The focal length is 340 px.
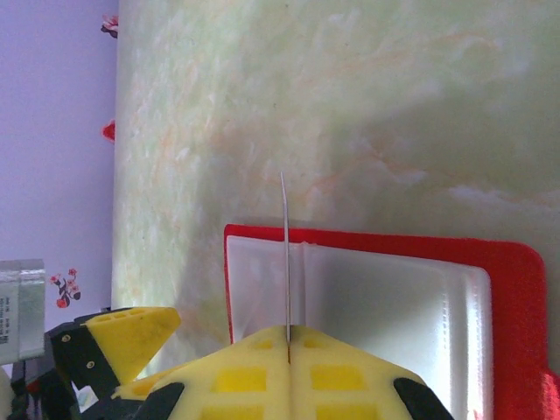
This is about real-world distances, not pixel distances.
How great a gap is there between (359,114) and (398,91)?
0.018 meters

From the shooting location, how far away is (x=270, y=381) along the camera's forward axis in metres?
0.064

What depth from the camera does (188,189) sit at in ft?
0.890

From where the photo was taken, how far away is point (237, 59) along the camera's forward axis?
0.207m

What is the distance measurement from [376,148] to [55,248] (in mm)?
617

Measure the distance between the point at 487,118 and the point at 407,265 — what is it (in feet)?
0.155

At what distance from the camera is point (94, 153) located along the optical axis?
582mm

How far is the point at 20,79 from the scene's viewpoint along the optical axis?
20.13 inches

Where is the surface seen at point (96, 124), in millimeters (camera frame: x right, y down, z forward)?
(-318, -147, 578)

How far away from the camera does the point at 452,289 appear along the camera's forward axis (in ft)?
0.300

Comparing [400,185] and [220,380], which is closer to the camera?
[220,380]

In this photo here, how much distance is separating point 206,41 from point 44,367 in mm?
227

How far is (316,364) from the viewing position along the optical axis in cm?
7.0

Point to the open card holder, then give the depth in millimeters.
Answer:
(516,297), 84 millimeters

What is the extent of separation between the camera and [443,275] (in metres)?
0.094

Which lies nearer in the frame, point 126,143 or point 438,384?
point 438,384

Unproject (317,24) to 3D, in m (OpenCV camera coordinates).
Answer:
(0.015, -0.082, 0.149)

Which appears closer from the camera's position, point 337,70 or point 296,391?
point 296,391
